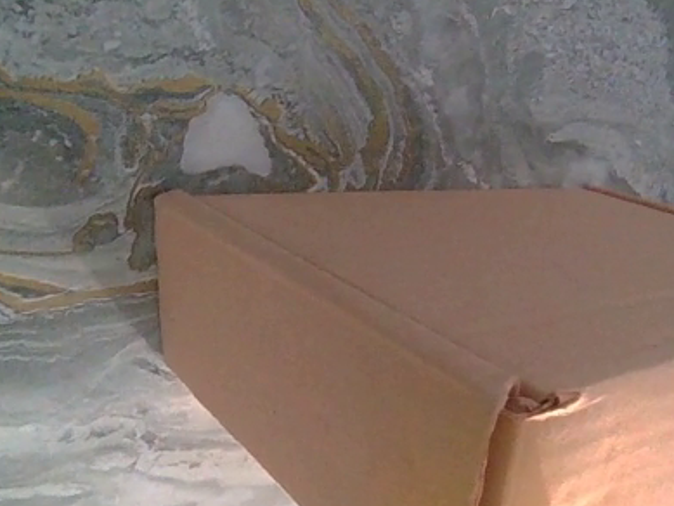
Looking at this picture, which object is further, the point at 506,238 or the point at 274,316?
the point at 506,238

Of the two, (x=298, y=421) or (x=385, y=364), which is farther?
(x=298, y=421)

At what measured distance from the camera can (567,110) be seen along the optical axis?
0.708 ft

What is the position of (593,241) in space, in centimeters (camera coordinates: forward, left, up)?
(14.9, -5.8, 0.3)

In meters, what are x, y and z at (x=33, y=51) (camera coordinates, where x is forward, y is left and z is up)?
(0.130, 0.054, 0.036)

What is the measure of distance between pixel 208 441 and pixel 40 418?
0.042 m

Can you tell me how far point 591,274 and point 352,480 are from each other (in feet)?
0.199

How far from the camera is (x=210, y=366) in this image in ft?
0.451

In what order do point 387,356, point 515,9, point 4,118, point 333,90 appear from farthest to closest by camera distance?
point 515,9 > point 333,90 > point 4,118 > point 387,356

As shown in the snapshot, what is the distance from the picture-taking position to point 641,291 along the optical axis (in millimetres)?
118

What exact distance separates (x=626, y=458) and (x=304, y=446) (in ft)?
0.164

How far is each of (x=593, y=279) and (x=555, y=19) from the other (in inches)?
4.29

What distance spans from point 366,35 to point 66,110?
0.232ft

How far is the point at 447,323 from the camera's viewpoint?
0.093 metres

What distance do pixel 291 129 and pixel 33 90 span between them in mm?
55

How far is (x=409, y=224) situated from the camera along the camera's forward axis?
14.7cm

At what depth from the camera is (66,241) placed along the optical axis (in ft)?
0.467

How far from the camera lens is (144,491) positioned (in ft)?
0.554

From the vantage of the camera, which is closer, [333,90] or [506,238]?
[506,238]

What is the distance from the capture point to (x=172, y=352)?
0.154 meters

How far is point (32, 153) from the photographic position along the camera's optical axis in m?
0.134

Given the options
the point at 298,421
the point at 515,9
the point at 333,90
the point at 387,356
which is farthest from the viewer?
the point at 515,9

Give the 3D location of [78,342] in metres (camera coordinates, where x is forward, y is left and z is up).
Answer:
(0.149, 0.055, -0.019)
